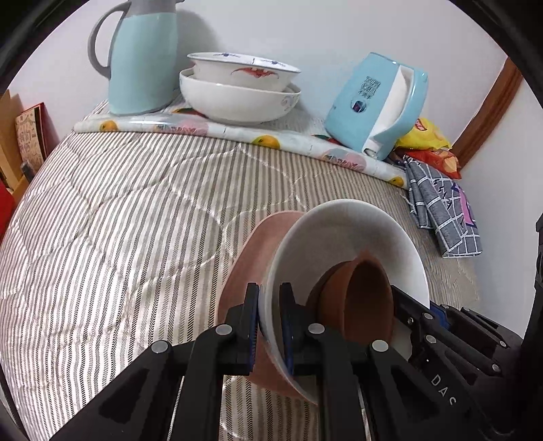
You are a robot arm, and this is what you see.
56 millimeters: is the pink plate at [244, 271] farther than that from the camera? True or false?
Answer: True
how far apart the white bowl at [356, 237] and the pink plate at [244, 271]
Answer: About 80 millimeters
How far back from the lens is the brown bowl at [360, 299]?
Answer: About 123 millimeters
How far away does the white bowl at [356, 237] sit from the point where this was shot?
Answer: About 138 millimeters
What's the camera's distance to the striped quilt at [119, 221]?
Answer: About 169 millimeters
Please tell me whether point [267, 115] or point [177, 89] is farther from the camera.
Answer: Point [177, 89]
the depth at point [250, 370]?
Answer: About 64 millimeters
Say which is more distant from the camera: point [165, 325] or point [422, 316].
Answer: Point [165, 325]
